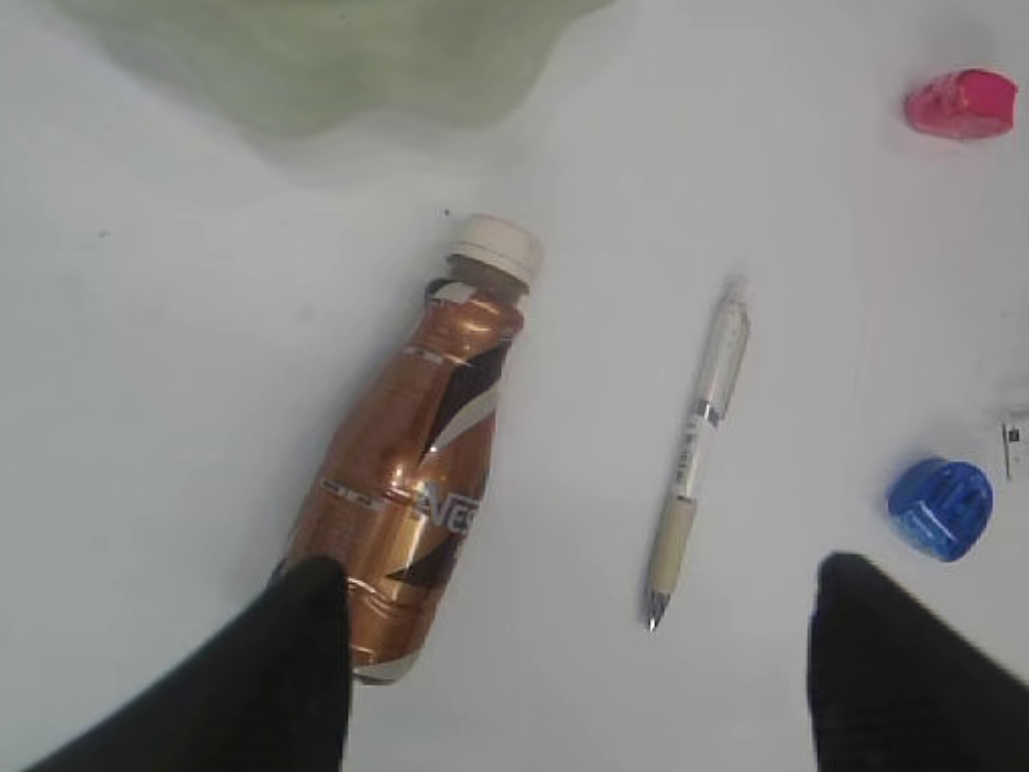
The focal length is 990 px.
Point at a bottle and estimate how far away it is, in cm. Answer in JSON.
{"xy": [393, 500], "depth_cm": 32.7}
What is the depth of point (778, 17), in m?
0.42
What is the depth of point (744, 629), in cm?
41.7
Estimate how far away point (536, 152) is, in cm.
39.6
